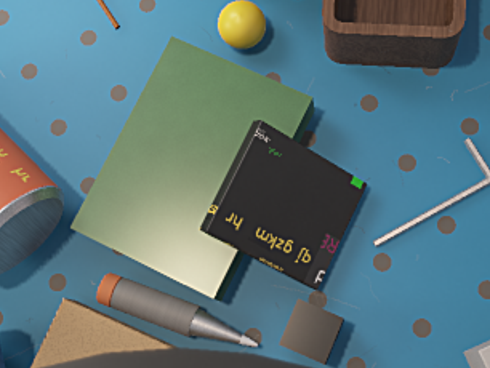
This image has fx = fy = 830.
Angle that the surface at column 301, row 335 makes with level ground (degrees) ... 0 degrees
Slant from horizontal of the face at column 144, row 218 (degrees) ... 0 degrees
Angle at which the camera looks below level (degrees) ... 76 degrees
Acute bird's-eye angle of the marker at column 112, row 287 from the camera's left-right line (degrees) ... 21 degrees
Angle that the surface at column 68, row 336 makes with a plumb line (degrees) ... 90 degrees
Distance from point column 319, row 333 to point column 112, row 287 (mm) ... 113 millimetres
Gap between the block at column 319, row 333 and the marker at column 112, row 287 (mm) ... 12 millimetres
